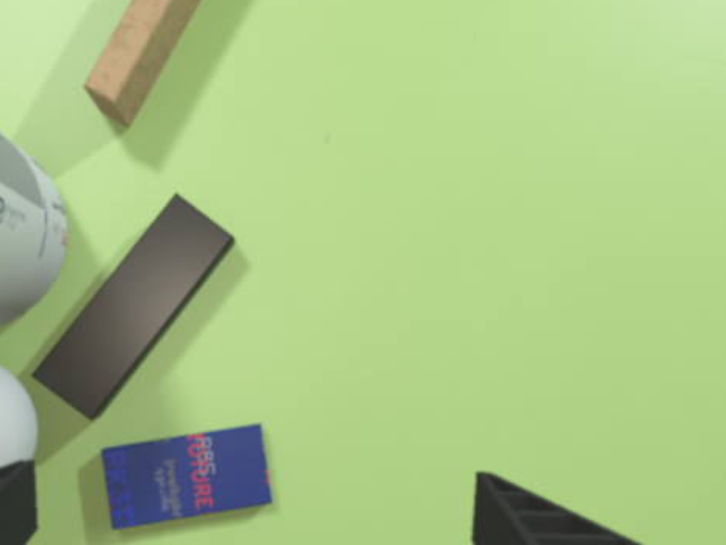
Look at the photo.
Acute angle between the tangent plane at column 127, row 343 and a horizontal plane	0°
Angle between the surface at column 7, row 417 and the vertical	25°
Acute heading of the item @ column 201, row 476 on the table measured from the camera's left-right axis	9°
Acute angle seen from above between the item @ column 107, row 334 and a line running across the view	53°
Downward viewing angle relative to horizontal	79°
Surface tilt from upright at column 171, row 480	90°
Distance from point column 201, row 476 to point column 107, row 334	63 millimeters
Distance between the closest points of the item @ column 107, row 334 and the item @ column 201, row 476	12 millimeters
